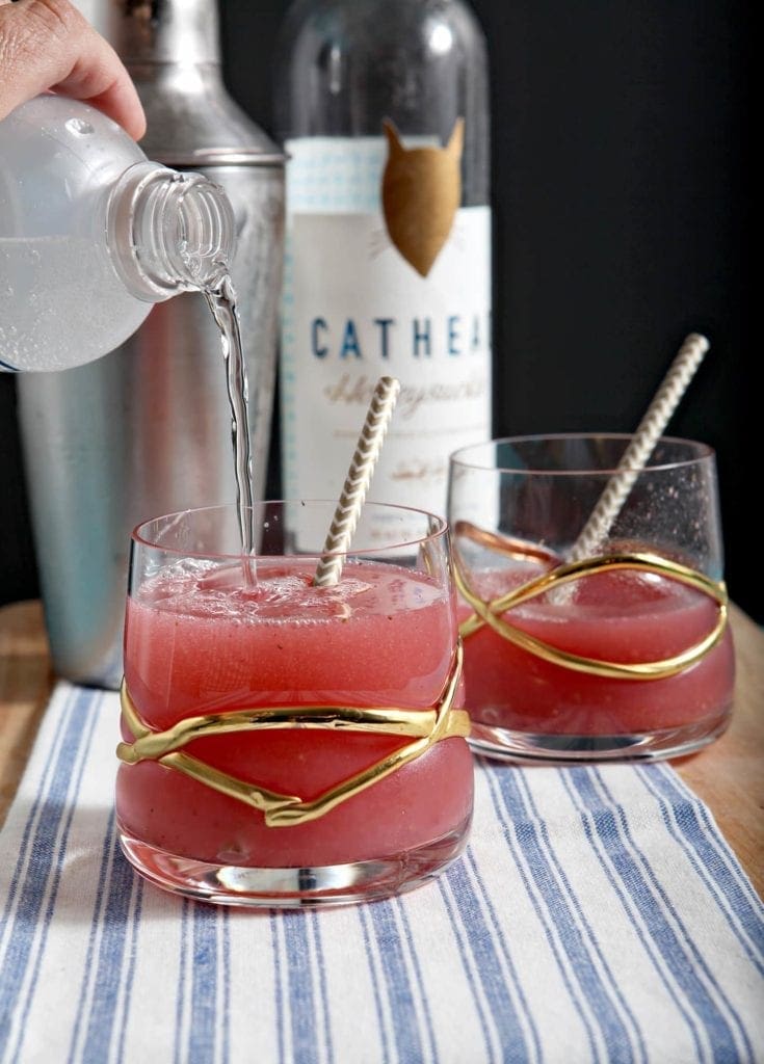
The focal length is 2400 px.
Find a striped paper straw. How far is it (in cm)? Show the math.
Position in the image: (639, 448)
Endpoints: (560, 588), (700, 336)
Size in pixels = √((700 − 560)² + (588 − 336)²) = 288 px
True size ≈ 8.9 cm
Depth = focal length × true size / size in pixels = 2400 × 8.9 / 288 = 74.2 cm
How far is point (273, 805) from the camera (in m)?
0.62
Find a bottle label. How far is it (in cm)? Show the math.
Position in the image: (376, 334)
Endpoints: (354, 141), (387, 534)
Size in pixels = √((387 − 354)² + (534 − 141)²) = 394 px
True size ≈ 14.2 cm
Depth = focal length × true size / size in pixels = 2400 × 14.2 / 394 = 86.5 cm
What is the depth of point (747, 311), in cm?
101.7
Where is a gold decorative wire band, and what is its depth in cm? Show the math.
Position in the image: (296, 717)
Endpoints: (121, 759), (468, 729)
Size in pixels = √((468 − 121)² + (759 − 729)²) = 348 px
True size ≈ 9.0 cm
Depth = focal length × true size / size in pixels = 2400 × 9.0 / 348 = 62.1 cm
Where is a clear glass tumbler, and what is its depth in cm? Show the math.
Position in the image: (291, 710)
Endpoints: (279, 502), (301, 901)
Size in pixels = √((301 − 279)² + (901 − 502)²) = 400 px
True size ≈ 10.5 cm
Depth = focal length × true size / size in pixels = 2400 × 10.5 / 400 = 63.0 cm
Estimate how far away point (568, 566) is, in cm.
71.6
